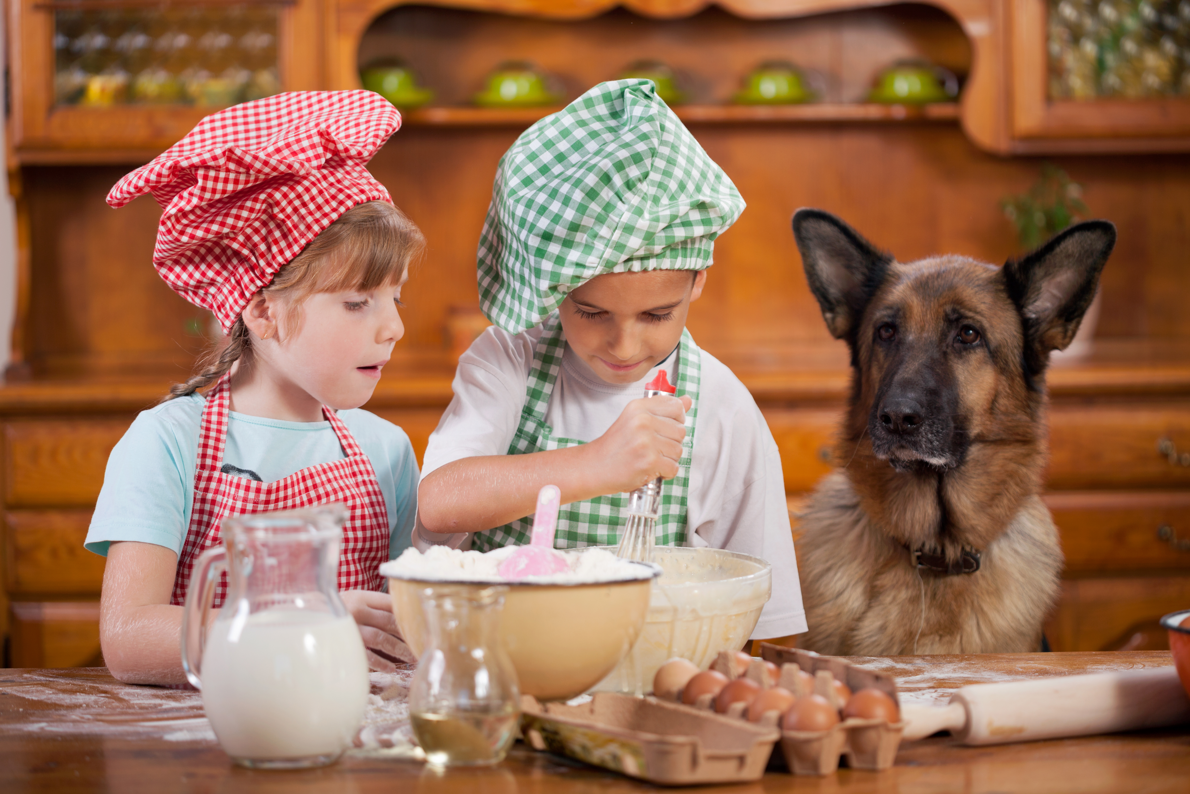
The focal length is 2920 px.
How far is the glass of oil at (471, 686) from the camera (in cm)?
221.0
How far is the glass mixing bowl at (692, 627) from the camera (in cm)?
242.1
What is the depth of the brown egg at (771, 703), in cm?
224.2
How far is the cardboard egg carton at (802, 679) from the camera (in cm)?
223.3
